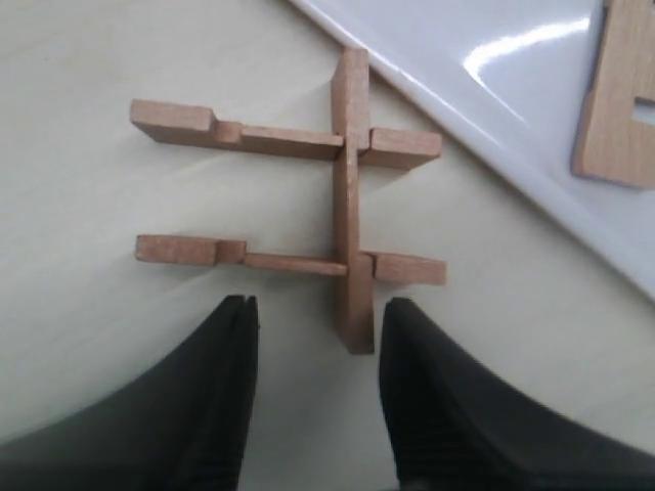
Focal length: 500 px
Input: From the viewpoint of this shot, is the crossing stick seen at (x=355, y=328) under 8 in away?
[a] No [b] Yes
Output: b
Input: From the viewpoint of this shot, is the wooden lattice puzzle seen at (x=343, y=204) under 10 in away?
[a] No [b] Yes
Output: b
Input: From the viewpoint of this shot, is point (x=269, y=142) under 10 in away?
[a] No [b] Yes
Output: b
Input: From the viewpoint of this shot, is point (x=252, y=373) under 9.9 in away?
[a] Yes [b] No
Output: a
